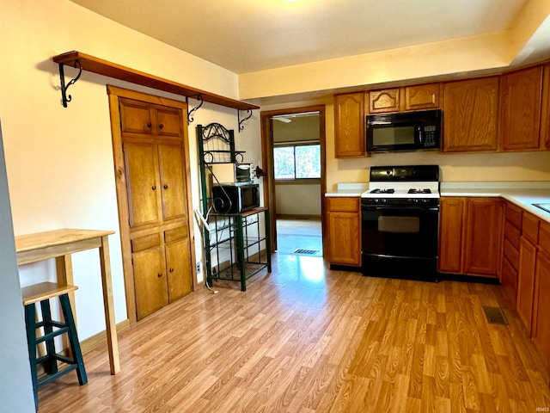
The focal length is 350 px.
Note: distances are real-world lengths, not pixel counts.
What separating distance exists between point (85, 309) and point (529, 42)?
12.4 feet

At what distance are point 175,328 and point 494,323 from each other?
2.50m

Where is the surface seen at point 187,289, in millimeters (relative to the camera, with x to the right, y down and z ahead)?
(-879, 836, 3498)

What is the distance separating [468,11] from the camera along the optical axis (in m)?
2.66

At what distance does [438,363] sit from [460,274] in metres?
1.73

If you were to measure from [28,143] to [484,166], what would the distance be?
164 inches

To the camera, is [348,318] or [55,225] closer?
[55,225]

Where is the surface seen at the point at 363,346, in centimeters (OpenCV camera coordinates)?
(61, 97, 241)

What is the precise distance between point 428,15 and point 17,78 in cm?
289

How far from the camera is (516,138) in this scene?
3.36m

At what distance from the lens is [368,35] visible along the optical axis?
10.2 feet

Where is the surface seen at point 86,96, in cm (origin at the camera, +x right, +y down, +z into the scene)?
(-134, -78, 246)

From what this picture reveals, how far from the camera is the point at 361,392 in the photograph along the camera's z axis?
1918 mm

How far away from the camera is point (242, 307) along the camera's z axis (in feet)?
10.4

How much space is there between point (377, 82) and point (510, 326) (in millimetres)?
2514

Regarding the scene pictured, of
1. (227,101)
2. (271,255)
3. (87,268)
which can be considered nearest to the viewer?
(87,268)

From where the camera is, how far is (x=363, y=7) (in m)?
2.53

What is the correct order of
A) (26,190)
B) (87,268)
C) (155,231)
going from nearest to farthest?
(26,190) < (87,268) < (155,231)

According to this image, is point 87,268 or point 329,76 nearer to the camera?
point 87,268

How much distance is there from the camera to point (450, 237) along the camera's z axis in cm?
358

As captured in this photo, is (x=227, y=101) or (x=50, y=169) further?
(x=227, y=101)

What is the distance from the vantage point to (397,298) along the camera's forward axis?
3.25 metres

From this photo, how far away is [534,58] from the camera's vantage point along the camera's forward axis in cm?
303
